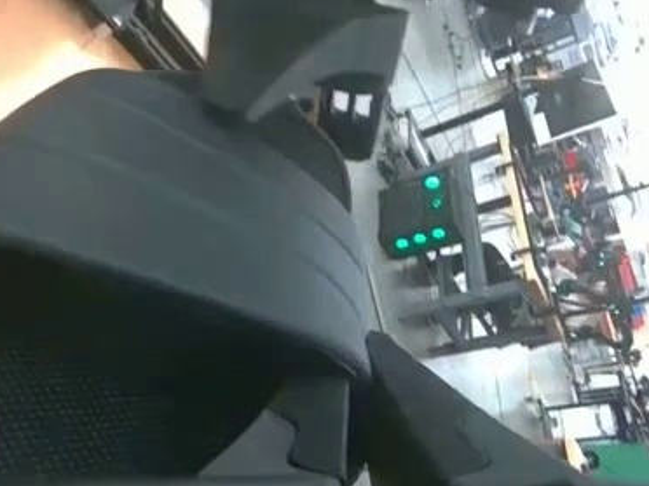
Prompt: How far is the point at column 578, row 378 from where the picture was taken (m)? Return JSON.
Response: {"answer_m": 3.822}

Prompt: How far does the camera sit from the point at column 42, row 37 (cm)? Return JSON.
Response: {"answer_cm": 45.7}

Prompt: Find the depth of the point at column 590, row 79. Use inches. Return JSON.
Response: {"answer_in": 161.6}

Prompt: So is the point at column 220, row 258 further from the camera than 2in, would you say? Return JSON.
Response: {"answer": true}

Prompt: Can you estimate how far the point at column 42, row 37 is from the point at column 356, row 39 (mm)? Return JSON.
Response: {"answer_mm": 400}

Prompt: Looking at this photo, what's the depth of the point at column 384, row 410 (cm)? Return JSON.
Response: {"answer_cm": 7.5}

